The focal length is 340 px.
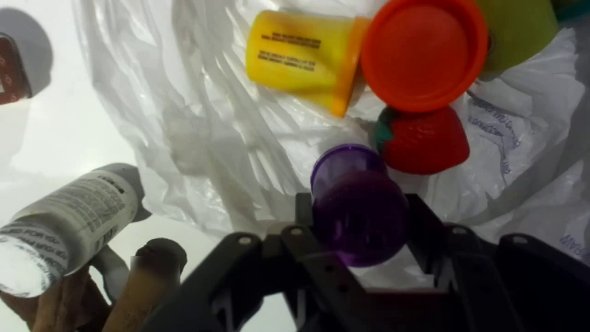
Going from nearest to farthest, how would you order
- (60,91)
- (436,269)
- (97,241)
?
(436,269) < (97,241) < (60,91)

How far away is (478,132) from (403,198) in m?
0.092

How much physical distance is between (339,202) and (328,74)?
61 millimetres

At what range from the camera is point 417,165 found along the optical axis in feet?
0.550

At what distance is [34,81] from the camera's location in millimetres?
224

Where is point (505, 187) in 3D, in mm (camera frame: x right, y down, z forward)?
(126, 12, 204)

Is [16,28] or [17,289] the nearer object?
[17,289]

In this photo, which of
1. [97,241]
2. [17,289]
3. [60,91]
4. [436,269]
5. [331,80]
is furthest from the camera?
[60,91]

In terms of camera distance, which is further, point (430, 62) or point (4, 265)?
point (4, 265)

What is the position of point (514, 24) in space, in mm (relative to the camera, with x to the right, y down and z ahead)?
(94, -62, 146)

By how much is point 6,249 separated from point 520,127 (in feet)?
0.916

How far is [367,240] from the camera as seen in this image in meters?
0.139

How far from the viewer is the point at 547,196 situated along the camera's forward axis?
0.192m

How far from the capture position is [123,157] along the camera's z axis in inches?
9.37

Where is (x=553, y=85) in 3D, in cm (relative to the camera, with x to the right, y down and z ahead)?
(14.3, -4.6, 18.8)

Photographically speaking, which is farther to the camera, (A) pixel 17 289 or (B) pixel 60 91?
(B) pixel 60 91

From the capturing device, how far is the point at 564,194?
191 mm

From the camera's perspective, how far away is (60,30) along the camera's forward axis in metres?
0.210

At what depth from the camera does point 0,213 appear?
26.8 cm

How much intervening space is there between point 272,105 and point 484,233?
150mm

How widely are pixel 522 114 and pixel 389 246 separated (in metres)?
0.116

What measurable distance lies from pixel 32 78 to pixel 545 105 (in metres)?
0.317

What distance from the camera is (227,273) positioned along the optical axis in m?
0.100
